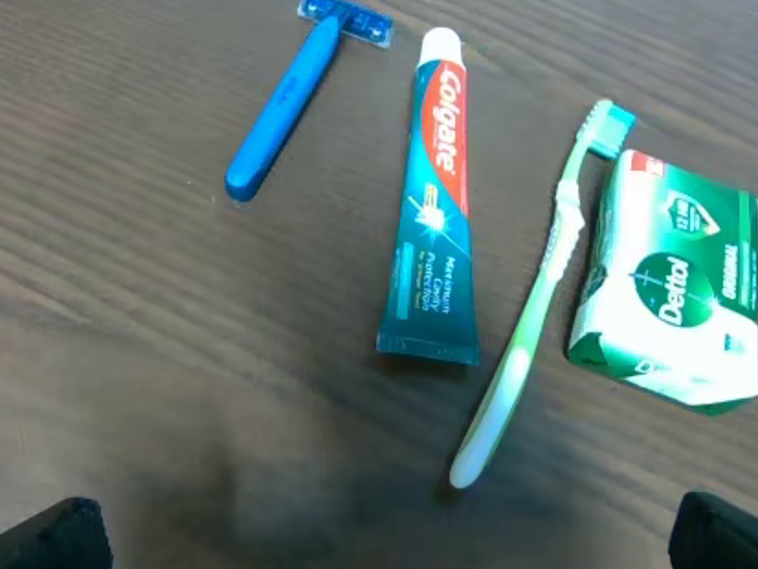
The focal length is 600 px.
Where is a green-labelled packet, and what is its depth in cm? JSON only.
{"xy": [667, 320], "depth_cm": 18.7}
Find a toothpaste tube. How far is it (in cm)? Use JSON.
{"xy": [430, 320], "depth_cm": 19.5}
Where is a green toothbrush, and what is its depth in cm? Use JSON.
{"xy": [604, 129], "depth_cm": 25.2}
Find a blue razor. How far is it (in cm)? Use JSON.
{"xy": [340, 17], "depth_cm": 25.6}
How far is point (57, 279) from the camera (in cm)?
19.0
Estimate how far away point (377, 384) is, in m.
0.192
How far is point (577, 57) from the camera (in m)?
0.284
